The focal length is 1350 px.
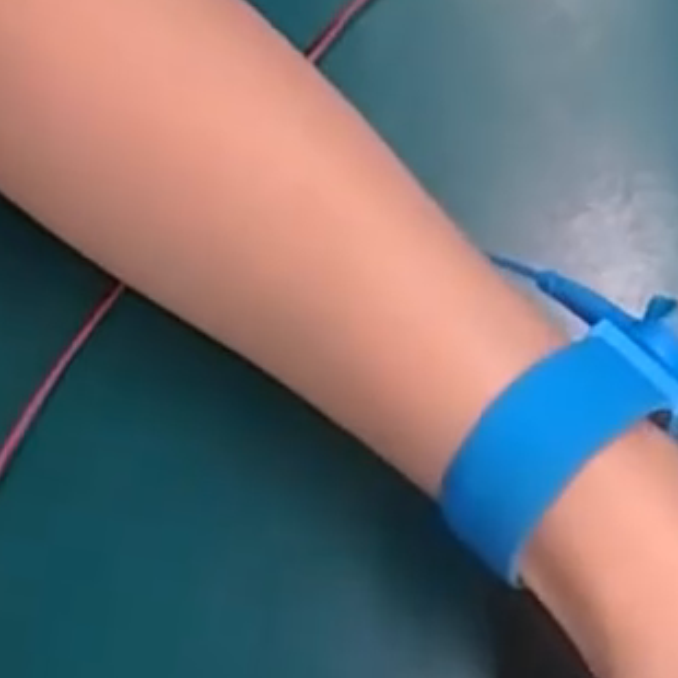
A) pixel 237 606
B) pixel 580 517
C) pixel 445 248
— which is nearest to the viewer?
pixel 580 517

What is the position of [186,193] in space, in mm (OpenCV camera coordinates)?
(-29, -28, 259)

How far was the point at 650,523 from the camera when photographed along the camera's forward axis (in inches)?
8.63

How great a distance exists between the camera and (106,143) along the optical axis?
26.7 centimetres

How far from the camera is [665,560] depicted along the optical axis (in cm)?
21.7

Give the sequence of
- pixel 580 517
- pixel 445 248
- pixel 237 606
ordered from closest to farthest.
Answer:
pixel 580 517, pixel 445 248, pixel 237 606

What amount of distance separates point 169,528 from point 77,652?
0.03 m

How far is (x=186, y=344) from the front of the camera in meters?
0.29

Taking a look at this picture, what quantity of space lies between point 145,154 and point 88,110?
0.01 meters

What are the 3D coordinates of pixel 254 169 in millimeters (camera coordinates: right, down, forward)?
(-15, -31, 248)

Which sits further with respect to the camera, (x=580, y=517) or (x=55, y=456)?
(x=55, y=456)

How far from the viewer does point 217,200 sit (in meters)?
0.25

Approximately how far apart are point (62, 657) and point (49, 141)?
10.7 centimetres

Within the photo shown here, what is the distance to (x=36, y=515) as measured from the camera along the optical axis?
289 millimetres

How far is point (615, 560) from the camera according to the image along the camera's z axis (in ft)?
0.72

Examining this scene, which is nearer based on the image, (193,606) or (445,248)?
(445,248)

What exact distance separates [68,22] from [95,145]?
25 mm

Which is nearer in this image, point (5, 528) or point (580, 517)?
point (580, 517)

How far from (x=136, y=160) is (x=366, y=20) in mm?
99

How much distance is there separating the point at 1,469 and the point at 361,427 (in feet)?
0.27

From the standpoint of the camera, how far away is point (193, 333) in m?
0.29

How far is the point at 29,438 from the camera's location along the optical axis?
29.1 cm

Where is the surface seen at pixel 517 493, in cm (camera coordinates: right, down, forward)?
(3.1, 2.7, 23.3)
